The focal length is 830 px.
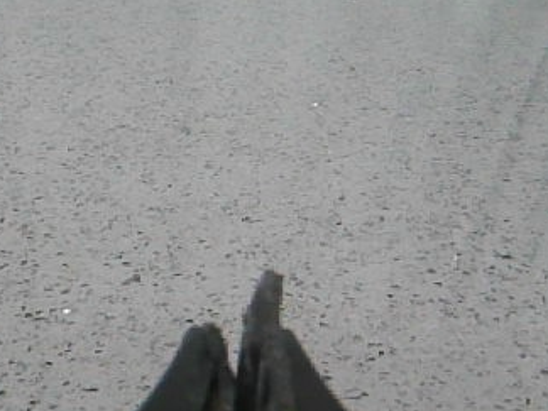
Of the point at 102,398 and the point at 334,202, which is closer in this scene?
the point at 102,398

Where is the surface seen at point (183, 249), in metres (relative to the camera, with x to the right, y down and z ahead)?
(-0.031, 0.015, 0.280)

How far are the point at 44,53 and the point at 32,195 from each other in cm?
16.7

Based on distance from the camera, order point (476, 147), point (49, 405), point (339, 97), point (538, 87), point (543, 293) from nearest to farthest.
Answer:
point (49, 405)
point (543, 293)
point (476, 147)
point (339, 97)
point (538, 87)

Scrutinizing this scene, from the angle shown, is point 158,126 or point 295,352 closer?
point 295,352

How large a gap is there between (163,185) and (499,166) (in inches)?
5.58

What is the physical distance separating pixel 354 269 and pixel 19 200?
126mm

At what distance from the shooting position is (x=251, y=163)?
34.2 cm

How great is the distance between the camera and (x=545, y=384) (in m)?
0.230

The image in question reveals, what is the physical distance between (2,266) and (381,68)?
261mm

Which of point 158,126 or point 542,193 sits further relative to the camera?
point 158,126

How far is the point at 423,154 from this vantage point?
0.360m

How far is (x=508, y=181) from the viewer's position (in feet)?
1.120

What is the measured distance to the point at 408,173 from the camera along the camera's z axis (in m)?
0.343

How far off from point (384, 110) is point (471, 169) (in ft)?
0.226

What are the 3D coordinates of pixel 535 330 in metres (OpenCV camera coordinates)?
(0.078, 0.037, 0.252)

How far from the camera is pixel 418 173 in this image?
343mm

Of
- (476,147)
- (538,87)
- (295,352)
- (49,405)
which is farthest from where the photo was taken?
(538,87)

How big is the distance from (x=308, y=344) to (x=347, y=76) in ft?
0.731

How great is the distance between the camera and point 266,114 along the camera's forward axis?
39.1 centimetres

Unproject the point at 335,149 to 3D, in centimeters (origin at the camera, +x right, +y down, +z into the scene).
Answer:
(2.7, -2.4, 35.9)

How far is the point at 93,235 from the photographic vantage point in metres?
0.284

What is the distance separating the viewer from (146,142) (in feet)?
1.165
